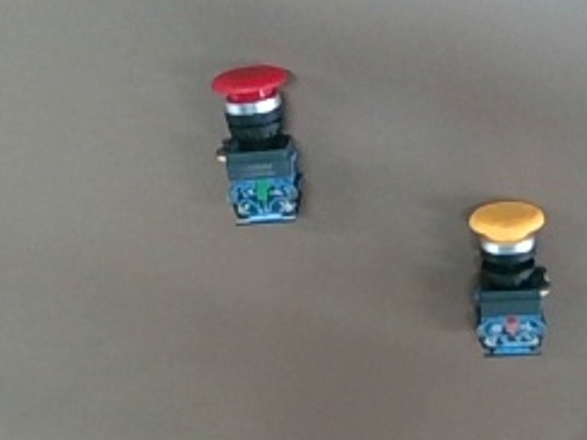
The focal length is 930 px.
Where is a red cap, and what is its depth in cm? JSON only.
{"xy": [248, 85], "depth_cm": 46.1}
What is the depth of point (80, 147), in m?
0.510
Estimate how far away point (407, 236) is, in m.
0.515
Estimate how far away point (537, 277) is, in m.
0.498
